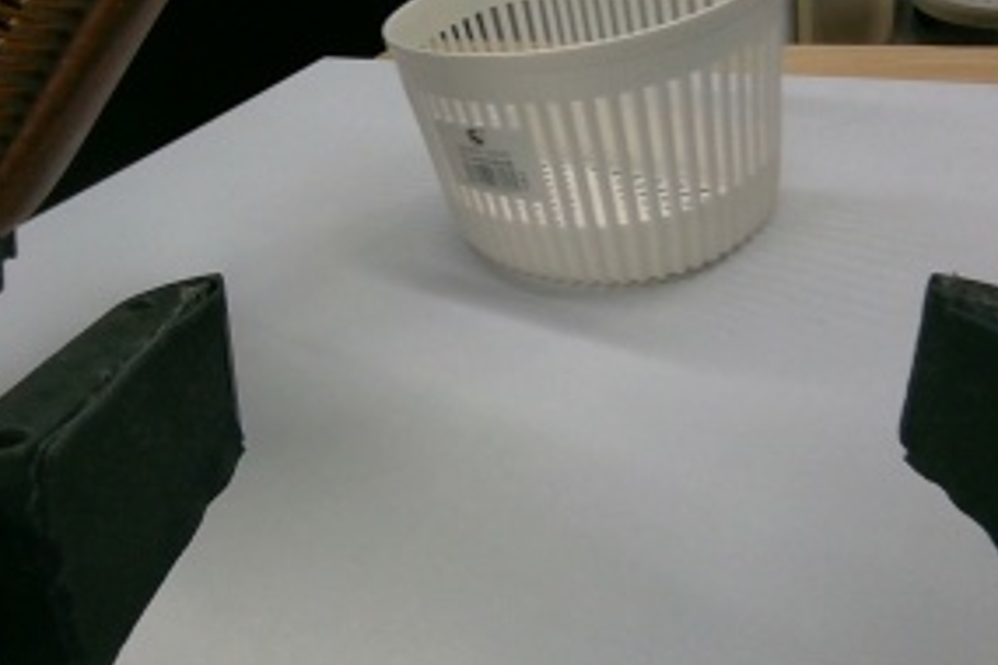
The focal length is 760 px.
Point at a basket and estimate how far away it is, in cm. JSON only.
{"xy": [600, 117], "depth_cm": 25.0}
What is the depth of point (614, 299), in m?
0.291
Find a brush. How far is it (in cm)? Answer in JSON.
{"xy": [36, 50], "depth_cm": 21.5}
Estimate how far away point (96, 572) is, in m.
0.064
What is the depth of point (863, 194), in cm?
31.0
